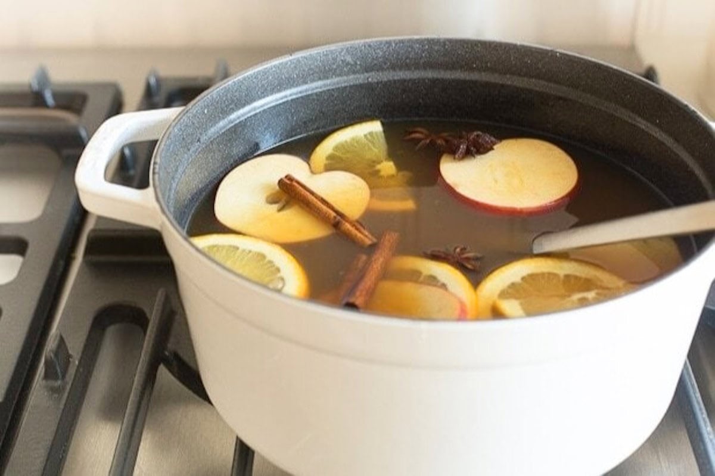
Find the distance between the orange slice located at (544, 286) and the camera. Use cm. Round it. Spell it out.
sixty-six centimetres
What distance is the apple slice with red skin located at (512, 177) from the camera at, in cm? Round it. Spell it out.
seventy-three centimetres
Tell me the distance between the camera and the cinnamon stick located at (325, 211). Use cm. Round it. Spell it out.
seventy centimetres
